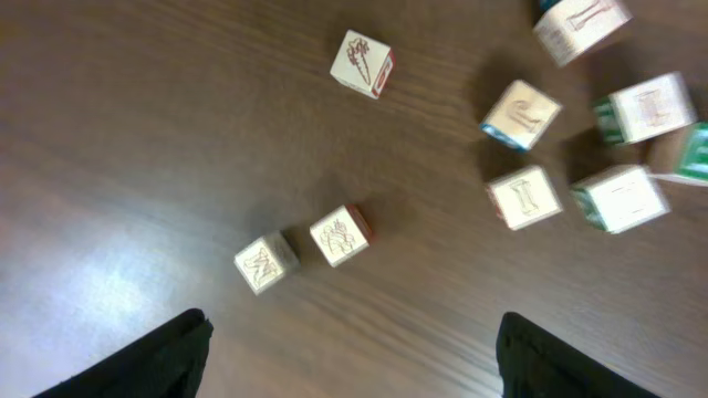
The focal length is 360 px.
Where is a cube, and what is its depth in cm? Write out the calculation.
Position in the image: (365, 61)
Edges: (338, 53), (389, 76)
Apparent span = √((389 - 338)² + (76 - 53)²) = 56 px
Actual span ≈ 3.7 cm
Depth = focal length · actual span / apparent span = 360 · 3.7 / 56 = 23.8 cm
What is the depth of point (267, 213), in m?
0.287
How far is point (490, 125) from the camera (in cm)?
21.9
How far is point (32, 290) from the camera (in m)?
0.348
